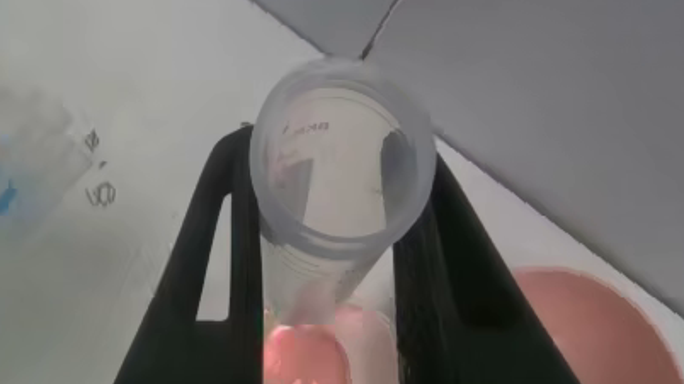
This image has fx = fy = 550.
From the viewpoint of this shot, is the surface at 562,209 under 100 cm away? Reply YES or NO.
YES
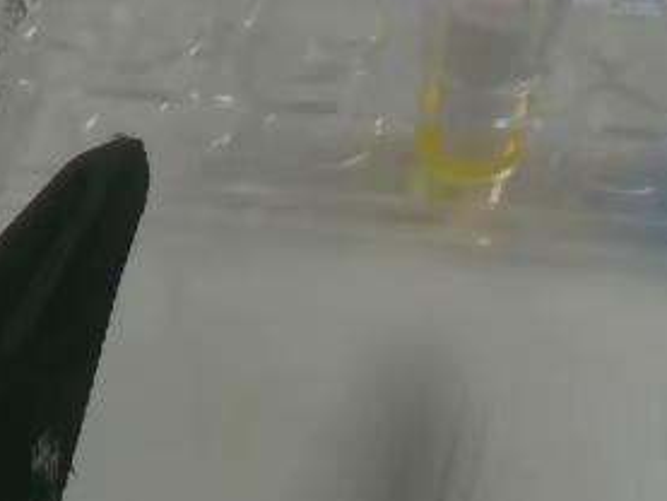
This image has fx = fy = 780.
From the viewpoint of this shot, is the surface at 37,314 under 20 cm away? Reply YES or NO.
YES
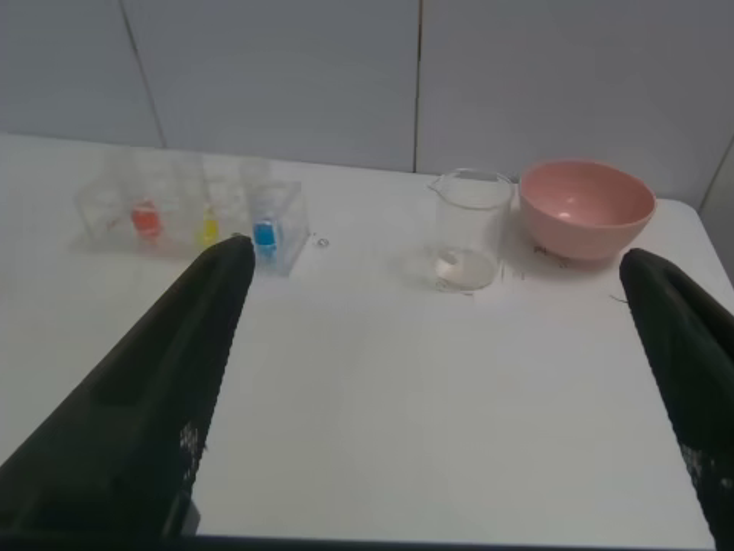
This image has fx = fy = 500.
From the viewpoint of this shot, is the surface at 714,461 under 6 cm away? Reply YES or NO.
NO
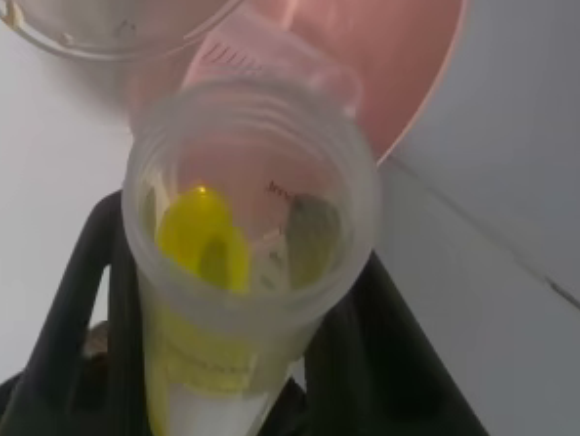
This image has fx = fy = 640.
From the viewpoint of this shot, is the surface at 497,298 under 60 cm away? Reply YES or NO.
YES
